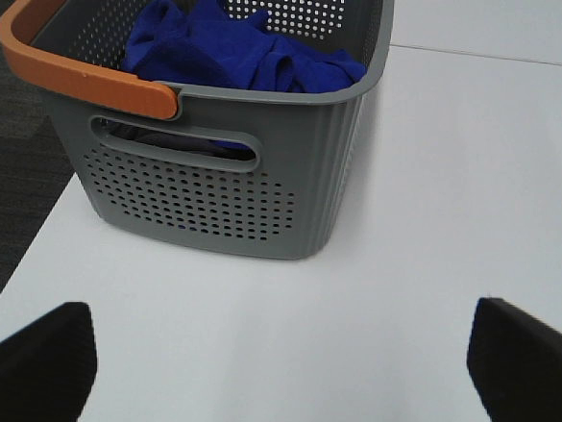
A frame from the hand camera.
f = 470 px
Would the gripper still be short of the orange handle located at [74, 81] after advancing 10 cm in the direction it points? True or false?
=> True.
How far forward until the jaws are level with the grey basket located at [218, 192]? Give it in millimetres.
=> 241 mm.
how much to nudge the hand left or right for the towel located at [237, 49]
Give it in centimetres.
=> 4.0 cm left.
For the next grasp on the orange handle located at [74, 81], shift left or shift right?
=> Left.
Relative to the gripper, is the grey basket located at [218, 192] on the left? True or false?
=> True.
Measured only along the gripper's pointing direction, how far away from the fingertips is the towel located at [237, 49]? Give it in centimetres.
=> 41.5 cm.
